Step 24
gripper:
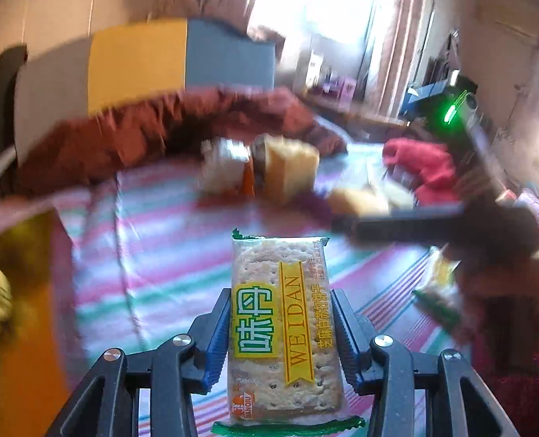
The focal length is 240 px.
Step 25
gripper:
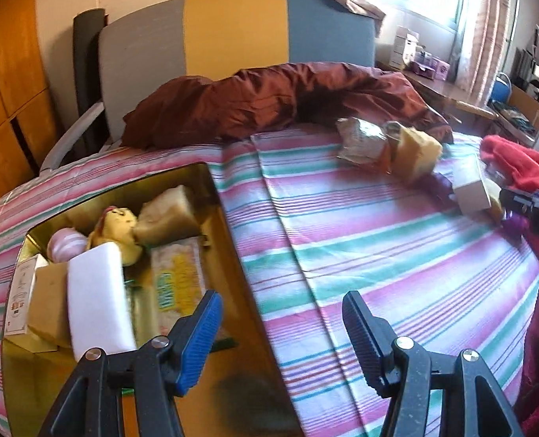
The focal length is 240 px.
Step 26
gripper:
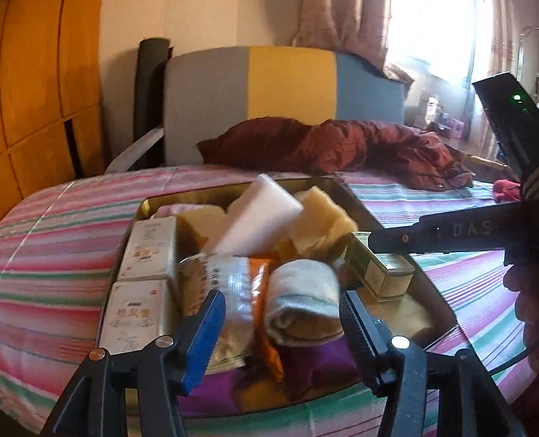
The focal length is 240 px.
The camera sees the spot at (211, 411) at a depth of 11.2 centimetres.
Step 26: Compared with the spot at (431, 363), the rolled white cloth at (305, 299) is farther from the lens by 8.7 centimetres.
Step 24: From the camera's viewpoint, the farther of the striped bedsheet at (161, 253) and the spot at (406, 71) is the spot at (406, 71).
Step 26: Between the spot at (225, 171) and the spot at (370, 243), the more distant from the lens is the spot at (225, 171).
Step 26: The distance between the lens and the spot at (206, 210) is 28.4 centimetres.
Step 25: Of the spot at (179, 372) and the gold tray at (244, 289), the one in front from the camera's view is the spot at (179, 372).
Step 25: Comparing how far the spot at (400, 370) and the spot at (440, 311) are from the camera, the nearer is the spot at (400, 370).
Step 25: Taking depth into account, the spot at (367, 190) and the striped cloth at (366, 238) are 8.8 centimetres apart.
